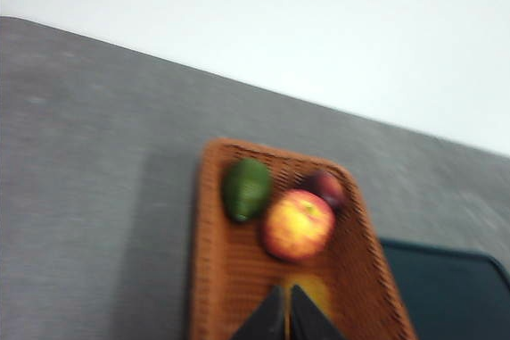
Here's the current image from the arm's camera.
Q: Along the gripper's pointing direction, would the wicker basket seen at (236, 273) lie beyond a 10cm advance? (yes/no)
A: yes
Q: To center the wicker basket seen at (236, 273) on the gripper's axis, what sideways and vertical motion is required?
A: left 0.052m and down 0.140m
